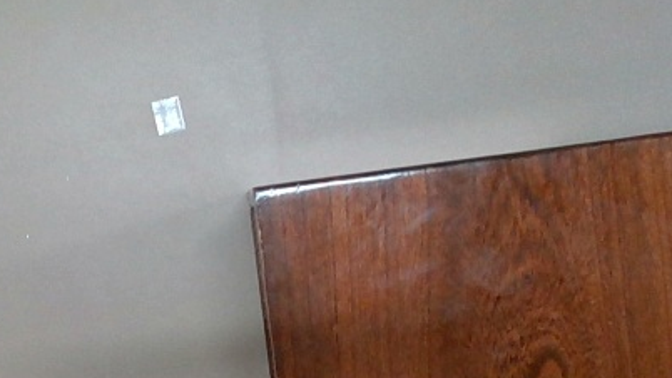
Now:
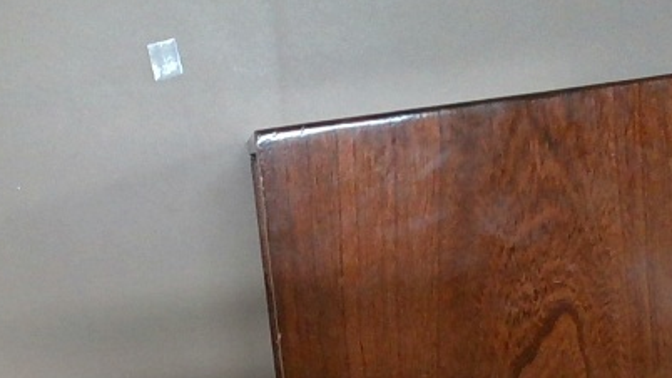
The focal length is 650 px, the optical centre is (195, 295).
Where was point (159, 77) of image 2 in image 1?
[163, 132]
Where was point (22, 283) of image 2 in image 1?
[29, 328]
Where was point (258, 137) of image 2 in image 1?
[256, 193]
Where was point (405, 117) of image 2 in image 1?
[393, 175]
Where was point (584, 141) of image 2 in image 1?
[562, 197]
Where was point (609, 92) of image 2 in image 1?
[583, 153]
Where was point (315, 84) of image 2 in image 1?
[311, 139]
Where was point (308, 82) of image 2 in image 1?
[304, 137]
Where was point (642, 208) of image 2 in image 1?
[619, 259]
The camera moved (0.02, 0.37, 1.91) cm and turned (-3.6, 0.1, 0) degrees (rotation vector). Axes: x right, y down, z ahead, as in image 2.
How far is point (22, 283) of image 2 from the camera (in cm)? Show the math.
Same point in image 1: (29, 328)
Lens distortion: small
Corrected for the turn = (29, 328) rotated by (3.6, -0.1, 0) degrees = (28, 287)
Parallax in x = 28 − 22 = 6 px, too small to triangulate
Depth ≈ 57.3 cm
